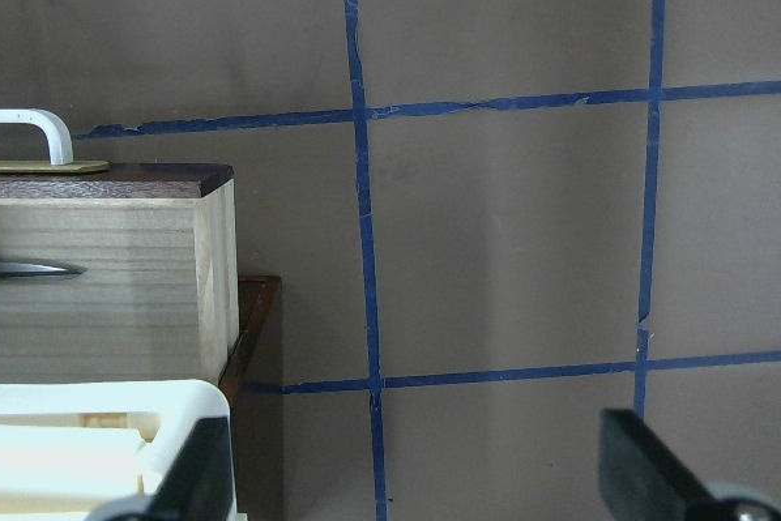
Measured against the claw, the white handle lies left.
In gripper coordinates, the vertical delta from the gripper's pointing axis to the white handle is 9cm up.
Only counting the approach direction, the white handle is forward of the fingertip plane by 18cm.
